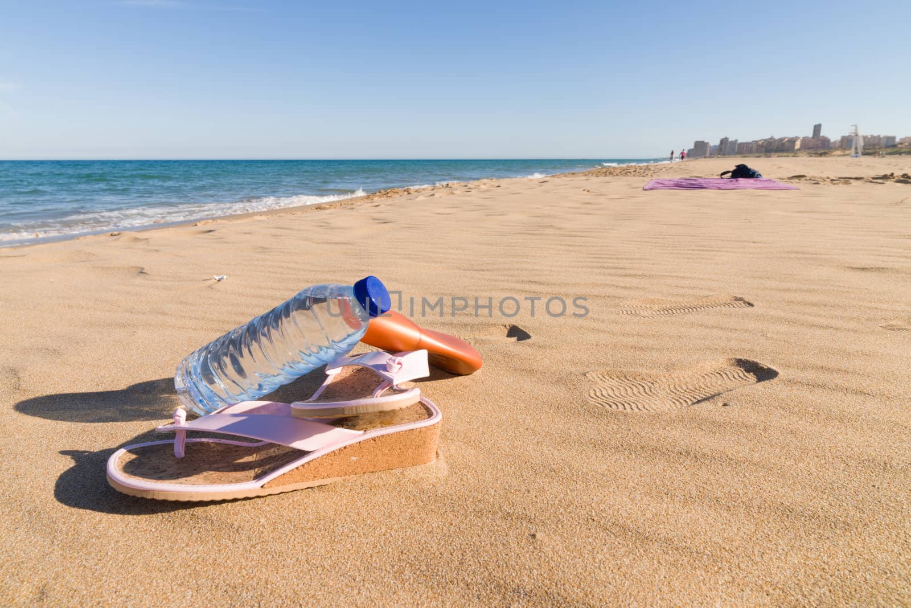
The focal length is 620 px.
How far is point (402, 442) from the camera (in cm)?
43.6
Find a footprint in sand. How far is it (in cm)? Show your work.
Location: (672, 384)
Opposite edges: (589, 395), (776, 372)
Apparent span = sqrt((776 - 589)**2 + (395 - 372)**2) = 188 px
True span ~ 17.1 cm
Distance from the camera = focal length * true span / apparent span = 620 * 17.1 / 188 = 56.4 cm
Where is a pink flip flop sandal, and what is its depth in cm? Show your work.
Location: (274, 449)
Opposite edges: (107, 473), (438, 427)
Apparent span = sqrt((438 - 107)**2 + (473 - 427)**2) = 334 px
True span ~ 23.3 cm
Distance from the camera = focal length * true span / apparent span = 620 * 23.3 / 334 = 43.3 cm
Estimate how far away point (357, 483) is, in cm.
42.9
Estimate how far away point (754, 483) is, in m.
0.418
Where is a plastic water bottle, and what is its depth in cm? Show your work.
Location: (280, 344)
Opposite edges: (177, 395), (387, 291)
Apparent span = sqrt((387 - 177)**2 + (395 - 291)**2) = 234 px
True span ~ 19.7 cm
Distance from the camera = focal length * true span / apparent span = 620 * 19.7 / 234 = 52.2 cm
